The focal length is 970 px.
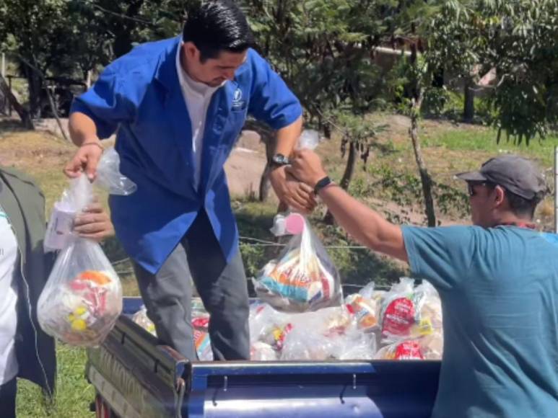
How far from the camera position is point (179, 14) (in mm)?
8062

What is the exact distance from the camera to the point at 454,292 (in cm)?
292

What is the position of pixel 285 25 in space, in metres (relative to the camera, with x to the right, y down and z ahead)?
(0.05, -1.50, 7.95)

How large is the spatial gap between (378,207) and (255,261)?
2753 millimetres

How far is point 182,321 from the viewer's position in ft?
10.9

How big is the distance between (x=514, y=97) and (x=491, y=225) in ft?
17.1

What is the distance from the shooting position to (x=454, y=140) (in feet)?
61.8

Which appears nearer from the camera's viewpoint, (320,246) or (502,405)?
(502,405)

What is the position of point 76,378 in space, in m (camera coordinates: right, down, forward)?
(-1.20, 1.01, 5.76)

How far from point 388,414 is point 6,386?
1.23m

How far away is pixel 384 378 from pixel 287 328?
3.02ft

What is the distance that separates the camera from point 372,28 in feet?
26.6

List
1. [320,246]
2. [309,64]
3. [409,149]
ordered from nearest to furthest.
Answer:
[320,246] → [309,64] → [409,149]

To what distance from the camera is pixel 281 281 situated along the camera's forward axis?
11.9 ft

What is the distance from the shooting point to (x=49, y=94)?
14398mm

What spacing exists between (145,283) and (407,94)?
624 cm

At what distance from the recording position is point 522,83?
8.05 meters

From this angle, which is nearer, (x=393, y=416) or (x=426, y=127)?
(x=393, y=416)

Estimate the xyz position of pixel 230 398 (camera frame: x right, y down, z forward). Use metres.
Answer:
(-0.14, 0.56, 2.84)

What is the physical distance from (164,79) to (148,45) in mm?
251

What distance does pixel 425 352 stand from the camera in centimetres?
365

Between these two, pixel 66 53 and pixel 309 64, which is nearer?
pixel 309 64

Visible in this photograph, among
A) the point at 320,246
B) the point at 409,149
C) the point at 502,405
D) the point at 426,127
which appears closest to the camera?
the point at 502,405
